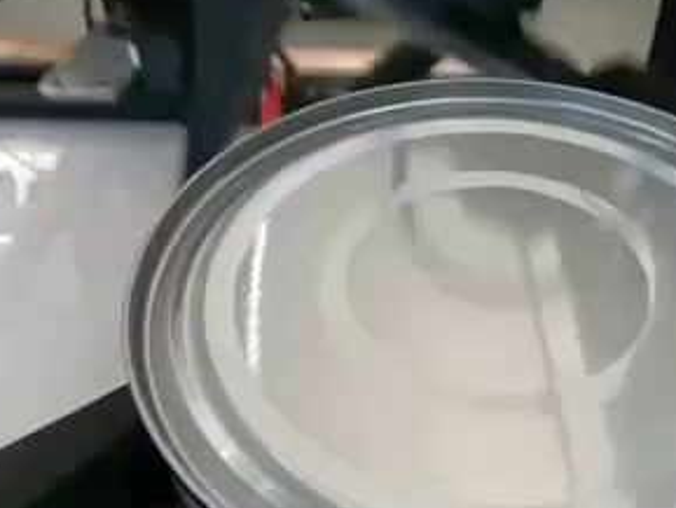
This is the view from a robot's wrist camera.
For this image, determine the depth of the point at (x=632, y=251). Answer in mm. Approximately 87 millimeters.
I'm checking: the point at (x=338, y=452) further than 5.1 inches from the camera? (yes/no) No
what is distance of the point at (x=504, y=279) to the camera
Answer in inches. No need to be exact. 3 inches or so.
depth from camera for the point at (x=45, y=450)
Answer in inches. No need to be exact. Its depth is about 3 inches.
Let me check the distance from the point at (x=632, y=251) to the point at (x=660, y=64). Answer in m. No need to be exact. Just about 0.49 meters.
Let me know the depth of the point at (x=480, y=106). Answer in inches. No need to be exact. It's about 4 inches away.
